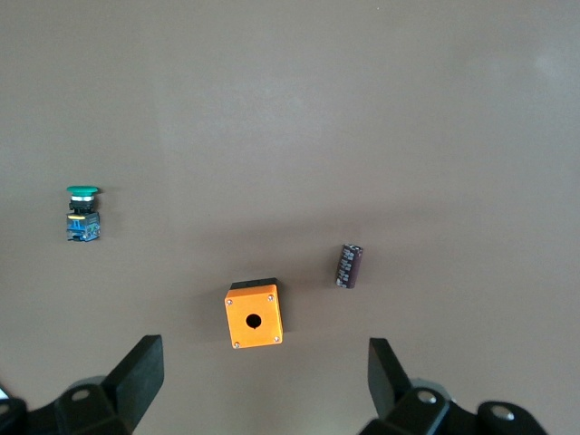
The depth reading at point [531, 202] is 54 cm.
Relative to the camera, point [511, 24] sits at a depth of 49 cm.
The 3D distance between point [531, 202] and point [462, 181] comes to 12 cm.
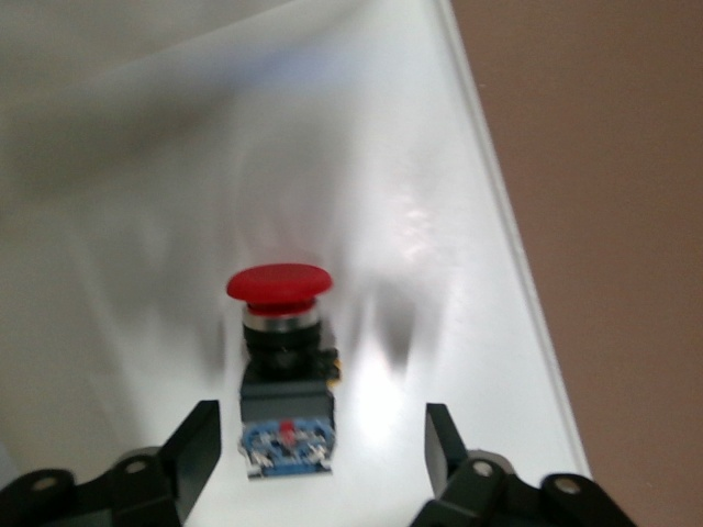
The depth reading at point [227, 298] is 19 cm.
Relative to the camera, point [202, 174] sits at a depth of 18 cm.
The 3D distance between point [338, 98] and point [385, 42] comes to 3 cm.
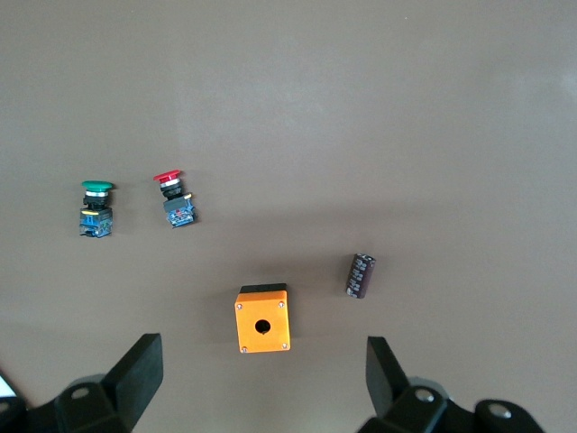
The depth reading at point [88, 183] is 49 cm.
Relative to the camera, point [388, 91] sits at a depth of 49 cm.
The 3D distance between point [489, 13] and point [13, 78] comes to 67 cm.
